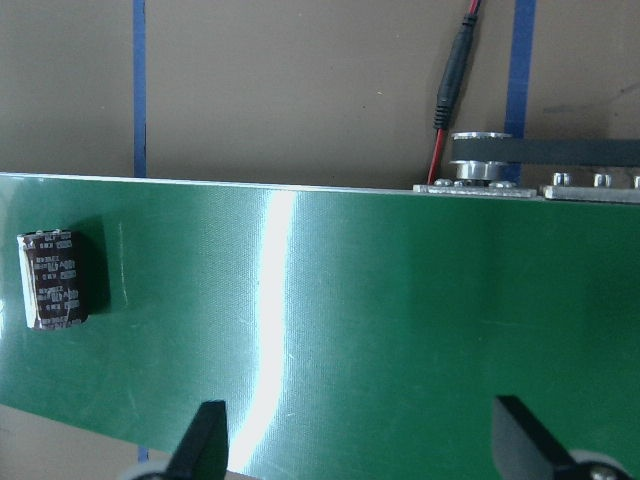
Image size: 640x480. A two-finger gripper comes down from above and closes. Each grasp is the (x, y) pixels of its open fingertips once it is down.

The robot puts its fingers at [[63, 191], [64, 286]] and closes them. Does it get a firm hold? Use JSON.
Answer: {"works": false, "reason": "finger_hits_object"}

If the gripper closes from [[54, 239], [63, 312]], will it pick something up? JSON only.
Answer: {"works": false, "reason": "too_narrow"}

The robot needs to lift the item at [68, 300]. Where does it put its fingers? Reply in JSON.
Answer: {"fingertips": [[57, 216], [78, 334]]}

